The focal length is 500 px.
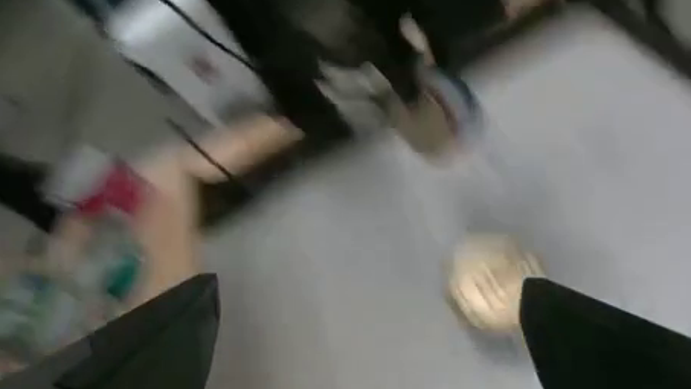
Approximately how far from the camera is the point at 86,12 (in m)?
2.418

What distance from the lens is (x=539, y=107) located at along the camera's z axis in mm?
559

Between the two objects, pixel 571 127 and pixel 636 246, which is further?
pixel 571 127

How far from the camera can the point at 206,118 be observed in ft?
8.185

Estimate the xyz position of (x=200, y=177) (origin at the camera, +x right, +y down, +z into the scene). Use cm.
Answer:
(-20.0, -2.3, 67.6)

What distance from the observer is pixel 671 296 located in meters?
0.391

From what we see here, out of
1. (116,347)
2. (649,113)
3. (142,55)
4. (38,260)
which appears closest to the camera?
(116,347)

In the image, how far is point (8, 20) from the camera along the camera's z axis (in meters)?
4.230

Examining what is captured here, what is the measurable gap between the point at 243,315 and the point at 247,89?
2.019m

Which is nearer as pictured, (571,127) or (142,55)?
(571,127)

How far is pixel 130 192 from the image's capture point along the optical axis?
529 millimetres

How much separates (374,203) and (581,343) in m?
0.505

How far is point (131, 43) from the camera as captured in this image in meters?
2.127

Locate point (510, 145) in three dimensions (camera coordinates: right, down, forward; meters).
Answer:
(0.179, -0.053, 0.548)

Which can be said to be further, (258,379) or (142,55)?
(142,55)

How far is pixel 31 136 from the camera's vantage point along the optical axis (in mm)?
3539

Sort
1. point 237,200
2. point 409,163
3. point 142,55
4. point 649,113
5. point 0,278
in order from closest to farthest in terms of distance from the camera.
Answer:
point 0,278 < point 649,113 < point 409,163 < point 237,200 < point 142,55

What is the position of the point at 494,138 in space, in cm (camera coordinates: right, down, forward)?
(16.7, -6.3, 56.3)

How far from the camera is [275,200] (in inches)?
26.65

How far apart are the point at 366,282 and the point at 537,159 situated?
0.723ft

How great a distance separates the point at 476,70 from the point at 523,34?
7.0cm

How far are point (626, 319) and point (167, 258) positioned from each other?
44.1cm

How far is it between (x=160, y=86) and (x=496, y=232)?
274.8cm
